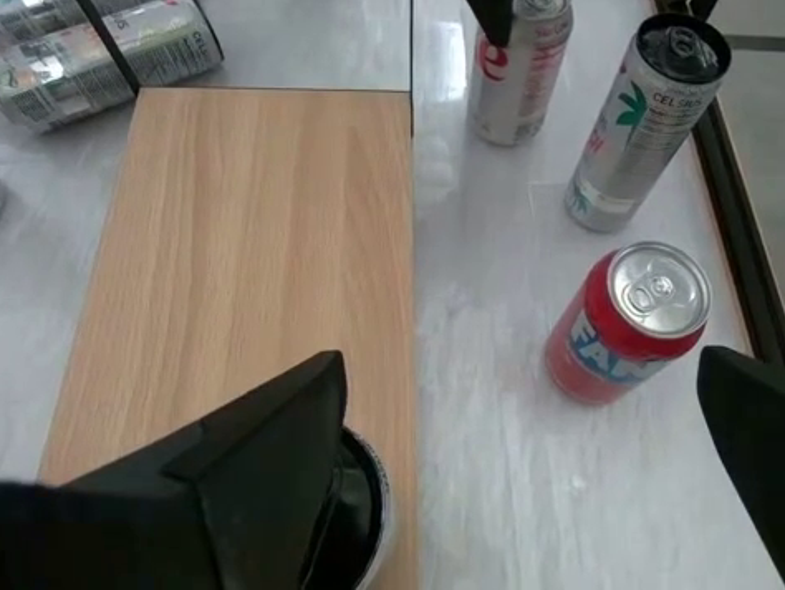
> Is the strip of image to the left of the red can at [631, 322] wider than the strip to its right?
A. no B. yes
B
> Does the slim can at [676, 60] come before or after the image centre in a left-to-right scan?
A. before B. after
B
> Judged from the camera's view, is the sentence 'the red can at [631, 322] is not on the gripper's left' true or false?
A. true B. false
A
